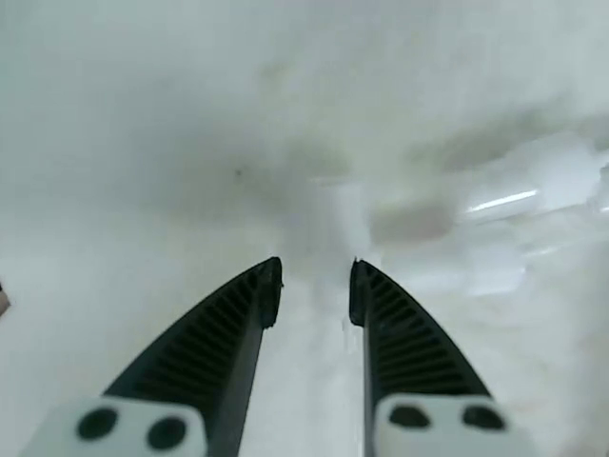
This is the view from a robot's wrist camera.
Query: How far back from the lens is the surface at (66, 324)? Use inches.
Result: 5.5 inches
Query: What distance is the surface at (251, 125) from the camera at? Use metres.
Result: 0.132 metres
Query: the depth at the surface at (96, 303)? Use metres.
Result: 0.140 metres
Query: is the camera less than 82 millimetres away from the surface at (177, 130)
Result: no
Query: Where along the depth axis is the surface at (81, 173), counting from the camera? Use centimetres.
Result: 13.1 centimetres
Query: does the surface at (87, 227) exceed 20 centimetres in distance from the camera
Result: no
